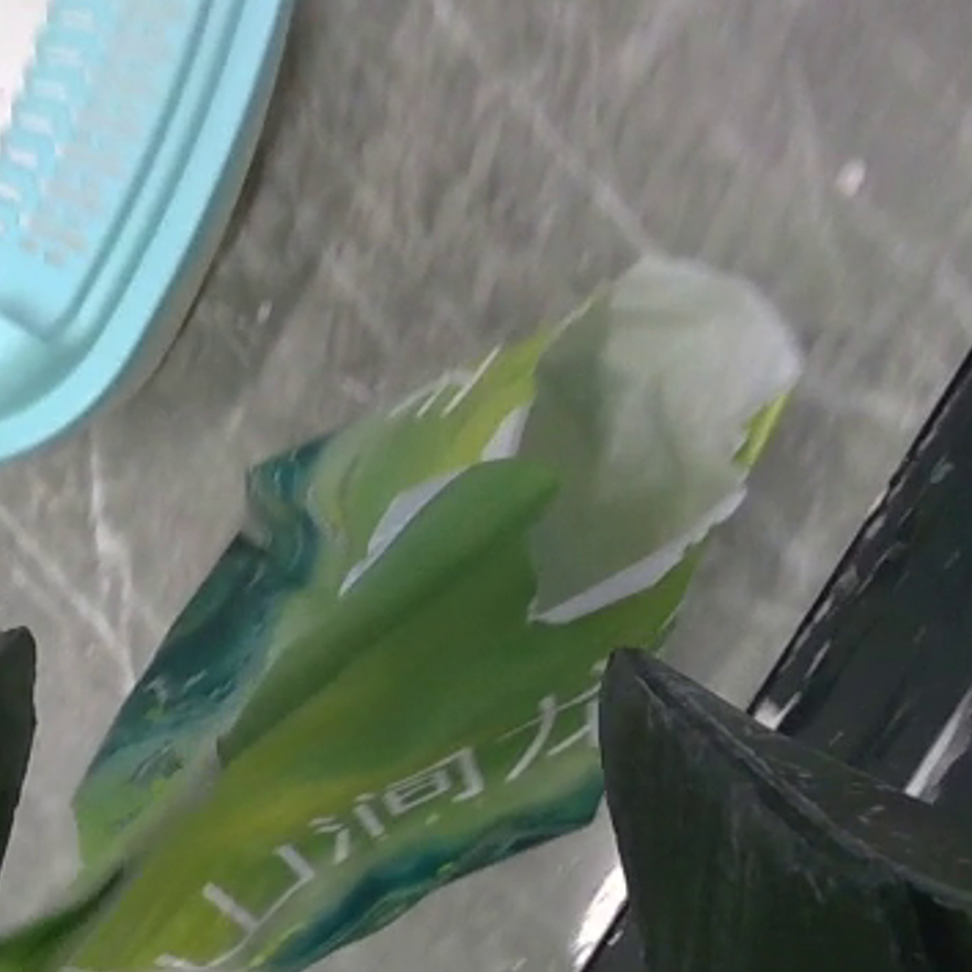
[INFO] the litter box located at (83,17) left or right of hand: left
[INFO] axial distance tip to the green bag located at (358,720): 33 mm
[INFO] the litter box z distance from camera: 381 mm
